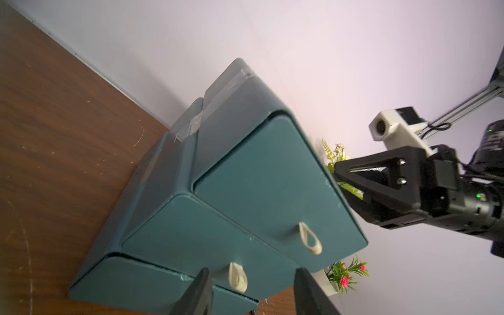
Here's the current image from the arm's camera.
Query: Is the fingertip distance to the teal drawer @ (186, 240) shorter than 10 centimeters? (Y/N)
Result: Y
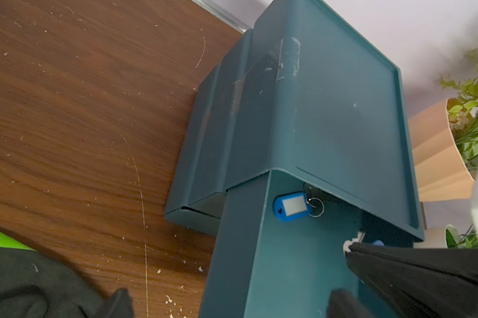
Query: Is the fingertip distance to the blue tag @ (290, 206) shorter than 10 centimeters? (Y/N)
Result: N
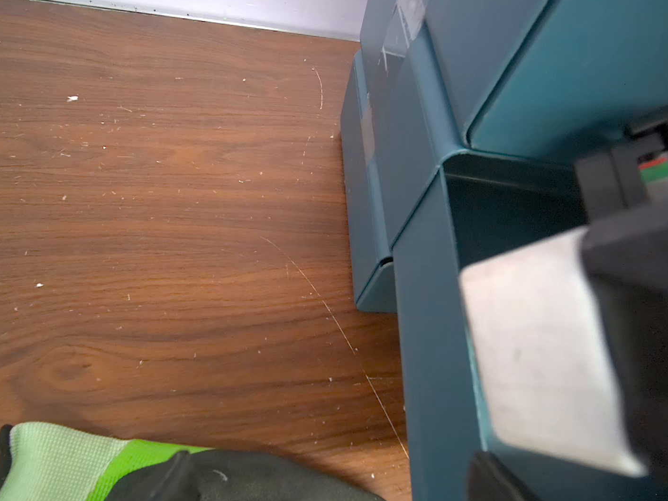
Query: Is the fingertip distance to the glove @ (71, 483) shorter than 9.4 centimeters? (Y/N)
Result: N
